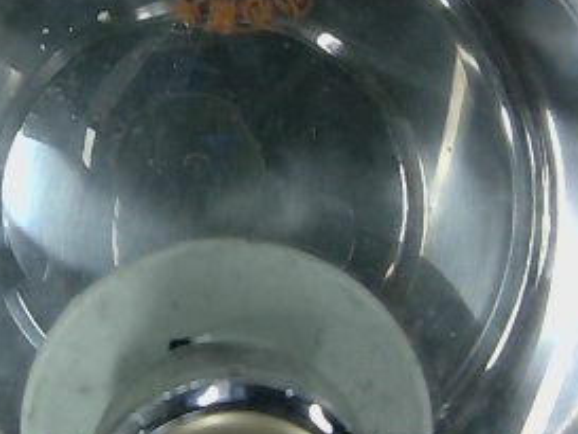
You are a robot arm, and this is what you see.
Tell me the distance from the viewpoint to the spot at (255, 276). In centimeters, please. 17 cm
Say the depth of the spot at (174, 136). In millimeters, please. 282 mm
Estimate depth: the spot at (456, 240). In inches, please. 11 in
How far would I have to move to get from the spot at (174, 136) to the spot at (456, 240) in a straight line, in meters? 0.08 m
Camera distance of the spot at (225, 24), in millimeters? 261 mm
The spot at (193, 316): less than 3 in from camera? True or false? false
